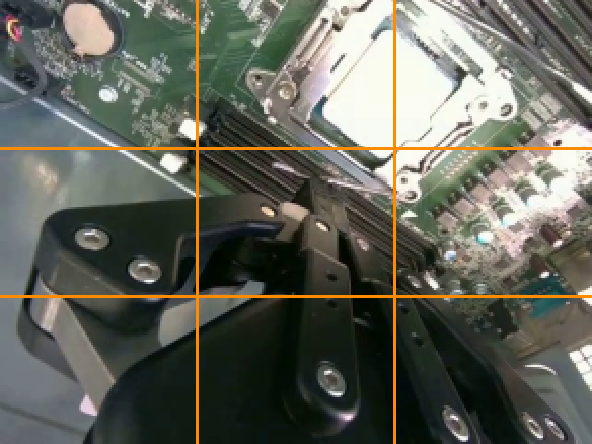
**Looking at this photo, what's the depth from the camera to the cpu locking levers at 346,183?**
approx. 184 millimeters

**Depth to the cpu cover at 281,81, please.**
approx. 154 millimeters

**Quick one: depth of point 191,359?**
approx. 62 millimeters

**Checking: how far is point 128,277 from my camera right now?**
approx. 67 millimeters

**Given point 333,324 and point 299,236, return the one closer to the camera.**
point 333,324

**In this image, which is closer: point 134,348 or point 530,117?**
point 134,348

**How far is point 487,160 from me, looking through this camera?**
approx. 173 millimeters

